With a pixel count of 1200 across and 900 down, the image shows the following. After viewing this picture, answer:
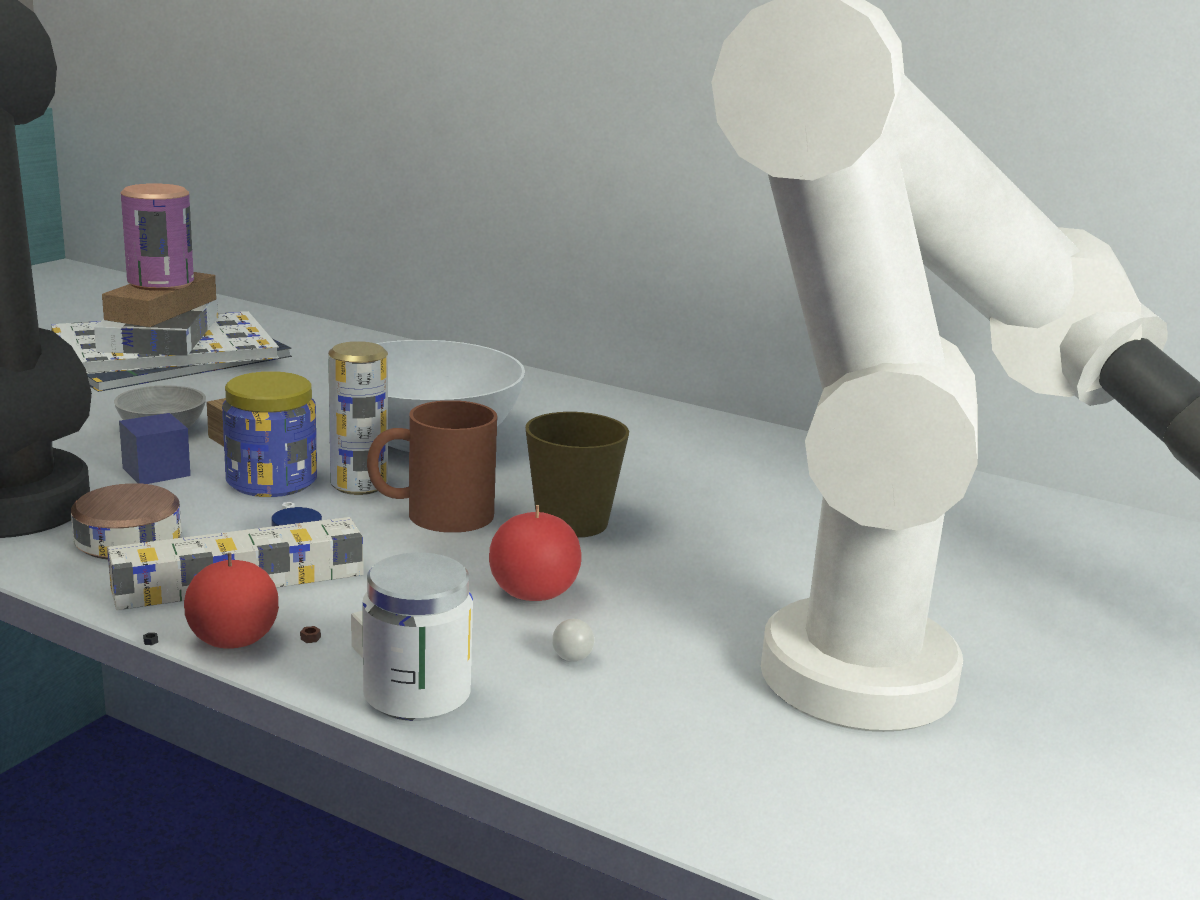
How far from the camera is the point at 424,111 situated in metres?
1.582

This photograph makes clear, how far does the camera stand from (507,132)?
1.534 m

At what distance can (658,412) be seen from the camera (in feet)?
4.870

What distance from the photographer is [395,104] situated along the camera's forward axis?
5.249 ft

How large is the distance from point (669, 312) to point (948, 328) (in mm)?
317

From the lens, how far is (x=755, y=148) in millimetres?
796

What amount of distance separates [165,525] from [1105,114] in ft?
2.978

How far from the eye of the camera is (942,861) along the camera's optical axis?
77.5 cm

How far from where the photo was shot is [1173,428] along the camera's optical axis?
36.02 inches

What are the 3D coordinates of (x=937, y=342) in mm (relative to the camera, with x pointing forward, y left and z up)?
(855, -218, 69)

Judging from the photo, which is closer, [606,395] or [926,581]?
[926,581]

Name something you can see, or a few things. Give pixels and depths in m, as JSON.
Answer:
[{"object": "box", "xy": [267, 548], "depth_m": 1.028}]

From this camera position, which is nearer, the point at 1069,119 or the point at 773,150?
the point at 773,150

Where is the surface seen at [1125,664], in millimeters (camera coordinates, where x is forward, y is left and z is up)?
(1008, -400, -163)

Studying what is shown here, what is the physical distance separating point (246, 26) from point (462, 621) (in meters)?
1.099

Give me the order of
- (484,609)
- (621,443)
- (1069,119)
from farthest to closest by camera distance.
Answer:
(1069,119) → (621,443) → (484,609)

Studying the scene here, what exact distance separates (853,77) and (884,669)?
0.396m

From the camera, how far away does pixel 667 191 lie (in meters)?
1.455
